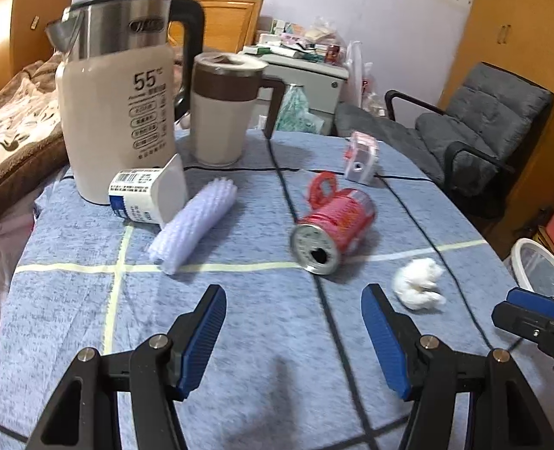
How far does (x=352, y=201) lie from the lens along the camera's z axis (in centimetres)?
23.3

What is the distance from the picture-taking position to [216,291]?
0.358ft

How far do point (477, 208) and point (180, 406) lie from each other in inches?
34.09

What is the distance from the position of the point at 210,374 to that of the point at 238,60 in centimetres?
32.5

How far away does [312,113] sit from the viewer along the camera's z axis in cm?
88.3

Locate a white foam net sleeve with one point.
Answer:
(193, 225)

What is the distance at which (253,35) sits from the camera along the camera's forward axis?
1011 millimetres

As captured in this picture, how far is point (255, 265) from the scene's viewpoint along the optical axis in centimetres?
22.3

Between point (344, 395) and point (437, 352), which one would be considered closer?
point (437, 352)

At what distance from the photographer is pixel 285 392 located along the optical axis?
0.148 meters

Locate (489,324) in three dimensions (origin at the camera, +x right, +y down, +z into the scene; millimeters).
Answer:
(225, 110, 200)

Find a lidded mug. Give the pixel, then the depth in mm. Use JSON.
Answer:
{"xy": [223, 109], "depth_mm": 276}

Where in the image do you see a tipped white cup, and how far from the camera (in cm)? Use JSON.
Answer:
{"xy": [148, 197], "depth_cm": 19.9}

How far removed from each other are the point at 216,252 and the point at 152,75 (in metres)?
0.178

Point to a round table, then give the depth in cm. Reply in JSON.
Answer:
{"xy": [81, 234], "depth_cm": 20.7}

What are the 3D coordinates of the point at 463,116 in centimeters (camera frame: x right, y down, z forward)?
(64.3, -37.7, 69.5)

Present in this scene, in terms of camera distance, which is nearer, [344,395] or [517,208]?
[344,395]

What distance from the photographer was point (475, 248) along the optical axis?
0.290 meters

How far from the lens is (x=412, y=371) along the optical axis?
61 millimetres

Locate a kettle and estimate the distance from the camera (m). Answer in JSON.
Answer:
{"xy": [118, 105], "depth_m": 0.191}

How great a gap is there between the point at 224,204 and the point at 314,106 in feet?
2.500

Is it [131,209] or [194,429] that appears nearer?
[194,429]
